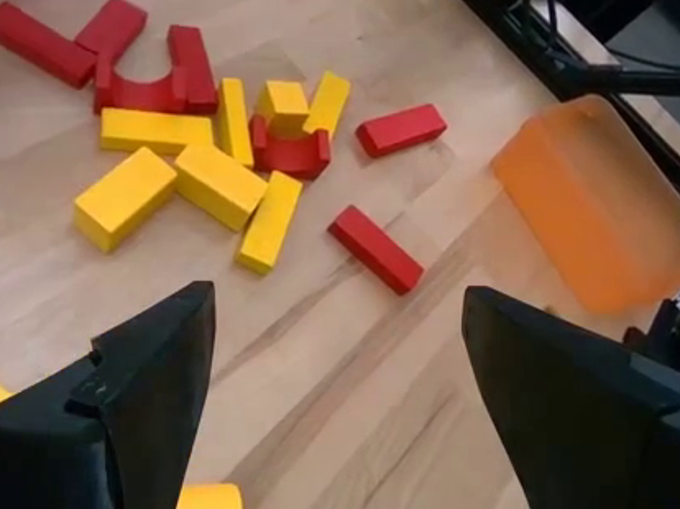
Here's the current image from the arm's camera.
The side-to-side move that centers the gripper on the yellow block seen at 128,192 is 11 centimetres left.
The fingertips would draw level with the yellow block seen at 128,192 after a forward move of 21 centimetres.
